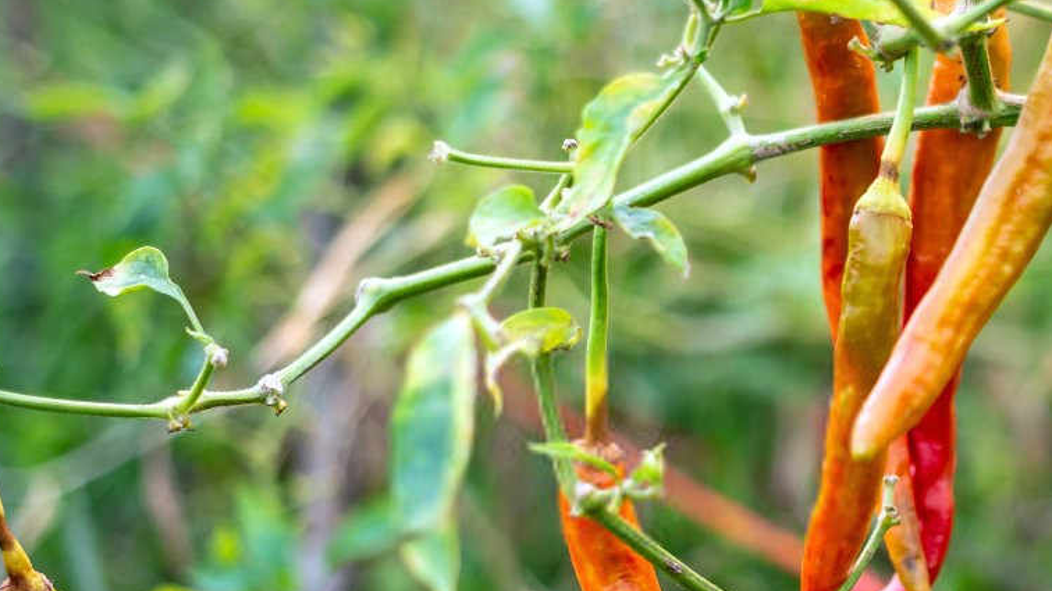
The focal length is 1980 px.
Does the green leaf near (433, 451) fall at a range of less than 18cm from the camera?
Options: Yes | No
No
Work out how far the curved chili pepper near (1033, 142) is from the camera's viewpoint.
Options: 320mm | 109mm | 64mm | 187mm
320mm
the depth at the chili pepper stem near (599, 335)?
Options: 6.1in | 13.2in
13.2in
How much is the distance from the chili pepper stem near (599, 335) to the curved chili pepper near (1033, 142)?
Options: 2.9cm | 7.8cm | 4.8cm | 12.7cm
7.8cm
